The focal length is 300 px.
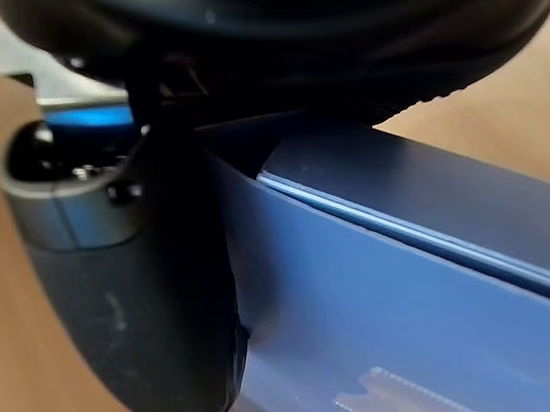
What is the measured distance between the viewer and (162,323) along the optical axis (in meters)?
0.065

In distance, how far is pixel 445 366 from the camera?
0.073 metres

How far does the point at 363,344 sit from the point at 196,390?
1.82 inches

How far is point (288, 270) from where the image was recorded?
77mm

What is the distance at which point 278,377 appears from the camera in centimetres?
12.6

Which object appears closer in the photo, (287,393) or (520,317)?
(520,317)

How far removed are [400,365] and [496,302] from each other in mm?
39

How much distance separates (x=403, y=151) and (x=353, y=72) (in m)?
0.023

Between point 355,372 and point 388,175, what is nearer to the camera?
point 388,175

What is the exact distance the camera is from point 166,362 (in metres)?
0.068

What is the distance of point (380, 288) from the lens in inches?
2.60

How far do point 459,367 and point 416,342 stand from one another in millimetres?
12

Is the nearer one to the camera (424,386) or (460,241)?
(460,241)

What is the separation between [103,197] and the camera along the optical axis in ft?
0.159

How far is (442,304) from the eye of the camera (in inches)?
2.40

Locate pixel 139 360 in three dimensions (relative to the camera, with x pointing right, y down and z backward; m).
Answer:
(-0.030, 0.034, -0.067)

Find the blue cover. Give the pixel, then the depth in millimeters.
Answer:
[410, 329], 70 millimeters

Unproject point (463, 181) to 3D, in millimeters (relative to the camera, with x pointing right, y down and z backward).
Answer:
(40, -5, -63)
